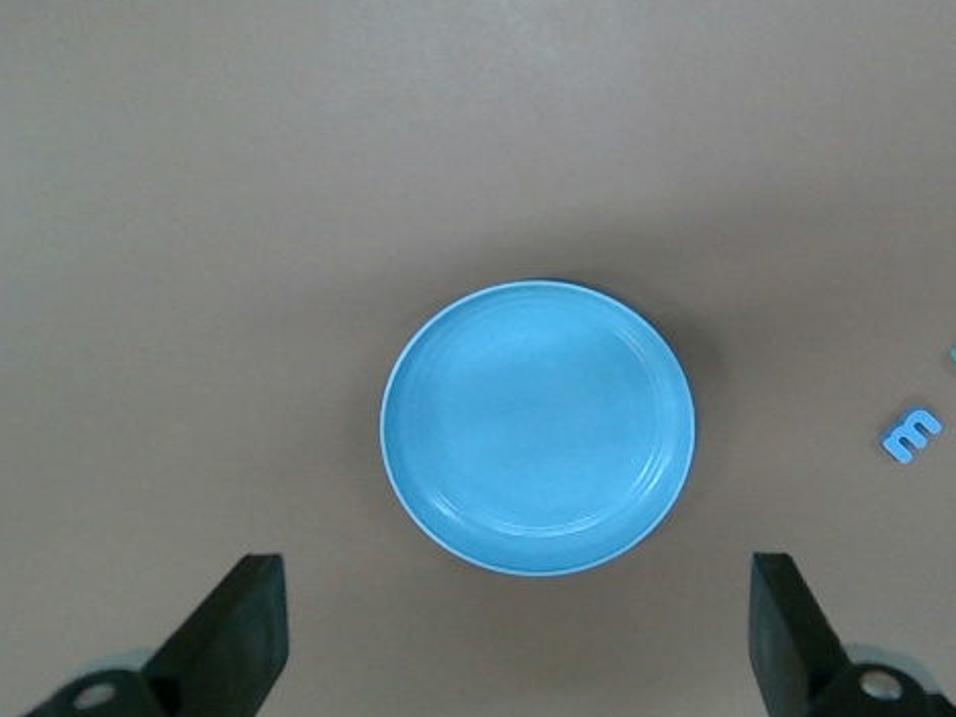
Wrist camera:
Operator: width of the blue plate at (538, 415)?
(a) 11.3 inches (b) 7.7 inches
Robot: b
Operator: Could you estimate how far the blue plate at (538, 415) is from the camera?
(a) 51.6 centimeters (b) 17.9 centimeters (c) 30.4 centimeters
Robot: a
